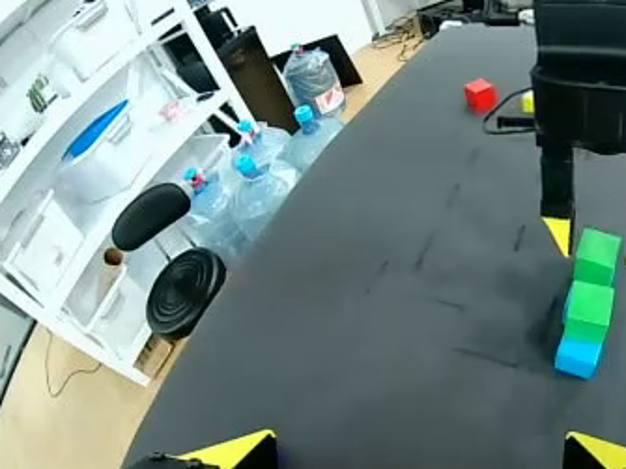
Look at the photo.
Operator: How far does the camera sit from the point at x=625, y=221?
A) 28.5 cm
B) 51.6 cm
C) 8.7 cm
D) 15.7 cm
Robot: A
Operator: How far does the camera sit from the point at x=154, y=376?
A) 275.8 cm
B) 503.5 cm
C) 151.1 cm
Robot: C
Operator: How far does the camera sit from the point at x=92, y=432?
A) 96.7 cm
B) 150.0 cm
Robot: B
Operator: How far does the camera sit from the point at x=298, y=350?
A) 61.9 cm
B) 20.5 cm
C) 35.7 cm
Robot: C
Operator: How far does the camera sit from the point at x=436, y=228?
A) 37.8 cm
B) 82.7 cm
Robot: A
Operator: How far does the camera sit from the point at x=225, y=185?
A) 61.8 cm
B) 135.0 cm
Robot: B
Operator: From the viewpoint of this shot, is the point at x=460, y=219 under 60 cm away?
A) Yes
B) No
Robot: A
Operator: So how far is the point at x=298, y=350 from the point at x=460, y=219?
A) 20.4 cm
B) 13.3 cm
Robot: A
